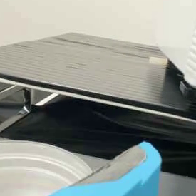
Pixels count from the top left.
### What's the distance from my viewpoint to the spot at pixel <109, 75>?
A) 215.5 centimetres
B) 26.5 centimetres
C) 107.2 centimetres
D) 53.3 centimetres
D) 53.3 centimetres

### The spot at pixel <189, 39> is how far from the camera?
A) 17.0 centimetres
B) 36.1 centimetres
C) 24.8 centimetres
B) 36.1 centimetres

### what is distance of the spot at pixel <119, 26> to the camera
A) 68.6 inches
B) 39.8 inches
B) 39.8 inches

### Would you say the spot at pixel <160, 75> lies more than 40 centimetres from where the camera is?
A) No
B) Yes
B) Yes

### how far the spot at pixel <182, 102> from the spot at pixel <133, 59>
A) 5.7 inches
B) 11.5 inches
B) 11.5 inches

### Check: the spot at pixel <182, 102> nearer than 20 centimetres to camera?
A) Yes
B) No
B) No

